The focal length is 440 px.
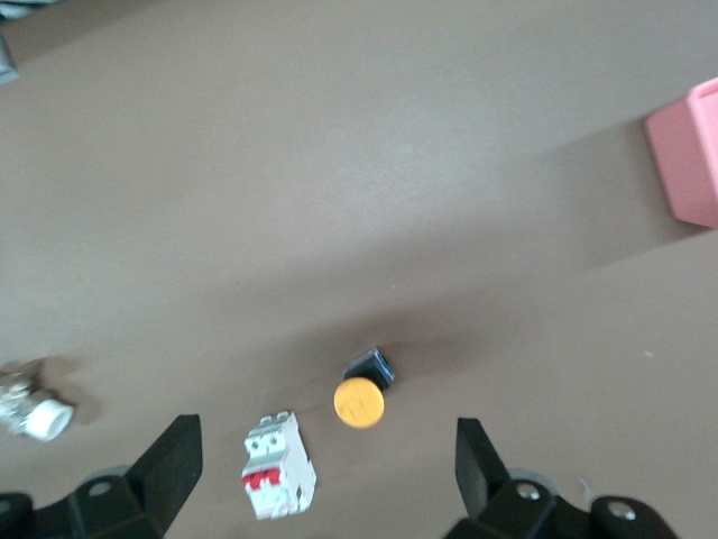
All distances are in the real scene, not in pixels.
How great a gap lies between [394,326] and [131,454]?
11.83 inches

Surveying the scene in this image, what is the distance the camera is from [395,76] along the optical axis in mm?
376

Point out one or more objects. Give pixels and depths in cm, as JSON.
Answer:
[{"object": "yellow-capped button", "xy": [359, 400], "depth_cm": 33.3}, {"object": "breaker", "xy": [277, 482], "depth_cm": 35.6}]

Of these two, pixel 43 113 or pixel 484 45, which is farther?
pixel 43 113

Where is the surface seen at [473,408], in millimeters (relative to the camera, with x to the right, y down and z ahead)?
(105, 128, 406)

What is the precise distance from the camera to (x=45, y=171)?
411mm

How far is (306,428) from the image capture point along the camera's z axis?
16.59 inches

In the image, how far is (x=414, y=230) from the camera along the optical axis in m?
0.391

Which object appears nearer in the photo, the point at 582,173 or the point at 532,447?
the point at 582,173

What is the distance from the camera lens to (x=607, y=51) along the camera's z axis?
0.360 m

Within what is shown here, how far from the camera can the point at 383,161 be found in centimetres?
38.6

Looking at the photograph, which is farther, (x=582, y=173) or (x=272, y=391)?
(x=272, y=391)

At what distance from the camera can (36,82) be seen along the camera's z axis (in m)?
0.401

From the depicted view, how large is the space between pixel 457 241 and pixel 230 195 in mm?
211

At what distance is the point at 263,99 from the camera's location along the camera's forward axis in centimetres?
38.7

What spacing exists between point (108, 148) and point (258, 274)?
184 millimetres

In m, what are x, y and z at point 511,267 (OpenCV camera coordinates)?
(0.133, -0.003, 0.388)

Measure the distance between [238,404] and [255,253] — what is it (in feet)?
0.493
